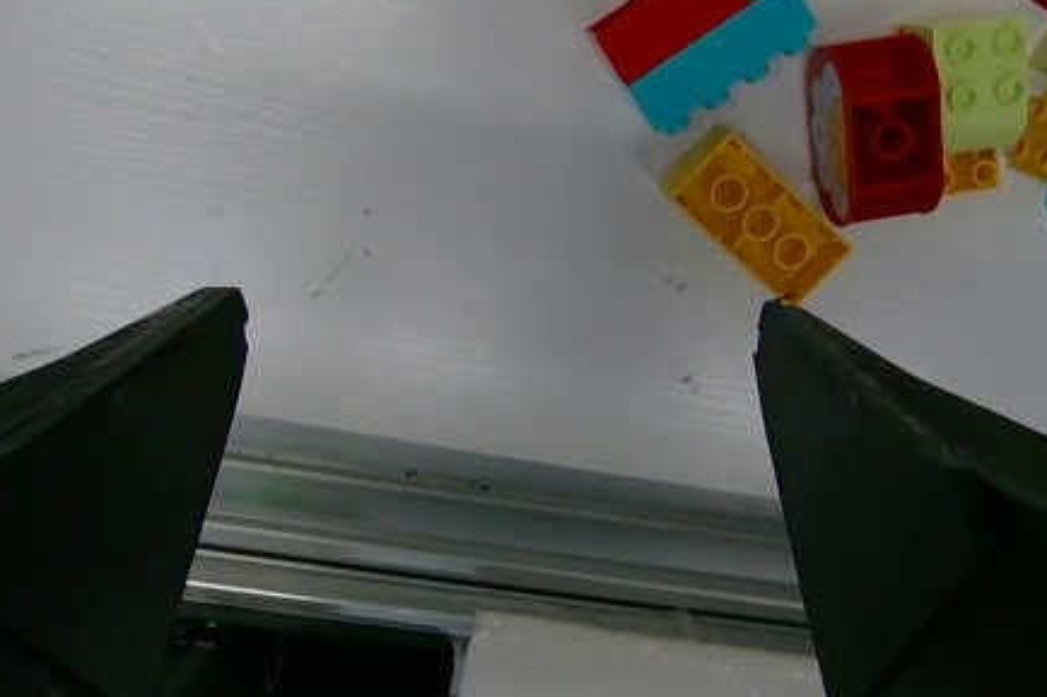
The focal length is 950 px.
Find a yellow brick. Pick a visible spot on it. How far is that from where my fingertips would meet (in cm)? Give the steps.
Where the fingertips would meet: pixel (494, 317), depth ≈ 14.9 cm
Yellow brick: pixel (722, 184), depth ≈ 33.5 cm
Ahead = object depth - fingertip depth = 33.5 - 14.9 = 18.6 cm
Right of the fingertips ≈ 7.3 cm
Down from the fingertips ≈ -2.6 cm
Total distance = sqrt(ahead^2 + right^2 + down^2) = sqrt(18.6^2 + 7.3^2 + (-2.6)^2) = 20.1 cm
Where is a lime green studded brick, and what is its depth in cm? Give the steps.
Pixel: (980, 51)
Opposite edges: (964, 17), (980, 148)
Apparent size = sqrt((980 - 964)^2 + (148 - 17)^2) = 132 px
Physical size ≈ 4.5 cm
Depth = focal length * physical size / apparent size = 950 * 4.5 / 132 = 32.4 cm
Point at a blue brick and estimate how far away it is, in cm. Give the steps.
Pixel: (695, 80)
Opposite edges: (645, 115), (807, 7)
Apparent size = sqrt((807 - 645)^2 + (115 - 7)^2) = 195 px
Physical size ≈ 6.3 cm
Depth = focal length * physical size / apparent size = 950 * 6.3 / 195 = 30.7 cm
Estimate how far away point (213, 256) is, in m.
0.347
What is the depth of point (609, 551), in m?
0.407
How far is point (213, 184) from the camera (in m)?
0.340
